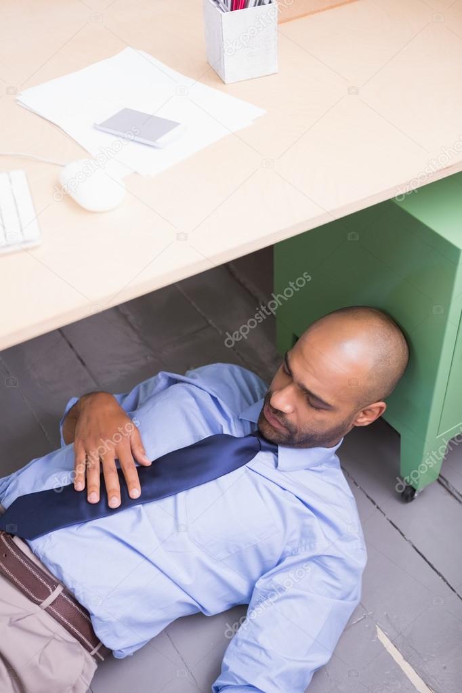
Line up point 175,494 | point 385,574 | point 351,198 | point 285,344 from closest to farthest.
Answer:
point 351,198 < point 175,494 < point 385,574 < point 285,344

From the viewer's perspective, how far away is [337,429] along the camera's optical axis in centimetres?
134

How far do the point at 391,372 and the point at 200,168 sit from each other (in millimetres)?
519

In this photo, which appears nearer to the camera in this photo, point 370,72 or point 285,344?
point 370,72

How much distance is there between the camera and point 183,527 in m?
1.23

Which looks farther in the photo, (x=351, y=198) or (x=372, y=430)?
(x=372, y=430)

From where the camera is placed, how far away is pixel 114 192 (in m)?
1.04

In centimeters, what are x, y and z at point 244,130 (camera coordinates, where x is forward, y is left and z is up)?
(120, -2, 37)

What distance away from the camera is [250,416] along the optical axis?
1395mm

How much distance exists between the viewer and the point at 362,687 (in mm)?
1334

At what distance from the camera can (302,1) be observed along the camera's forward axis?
1.53 metres

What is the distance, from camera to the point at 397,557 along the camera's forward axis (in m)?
1.53

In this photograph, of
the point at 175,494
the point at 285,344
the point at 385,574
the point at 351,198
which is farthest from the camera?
the point at 285,344

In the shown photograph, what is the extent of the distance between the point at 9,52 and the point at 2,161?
40 centimetres

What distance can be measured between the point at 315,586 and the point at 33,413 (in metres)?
0.93

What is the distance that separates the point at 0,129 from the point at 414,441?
3.35 feet

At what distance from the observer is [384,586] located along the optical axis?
1484 millimetres

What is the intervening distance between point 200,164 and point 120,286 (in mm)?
311

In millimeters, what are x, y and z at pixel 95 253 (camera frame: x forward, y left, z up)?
(980, 187, 129)

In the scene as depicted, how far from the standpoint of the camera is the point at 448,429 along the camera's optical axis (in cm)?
150

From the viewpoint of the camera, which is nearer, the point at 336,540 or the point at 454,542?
the point at 336,540

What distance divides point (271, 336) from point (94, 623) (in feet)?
3.31

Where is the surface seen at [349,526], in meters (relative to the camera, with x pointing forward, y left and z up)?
(1.31, -0.22, -0.33)
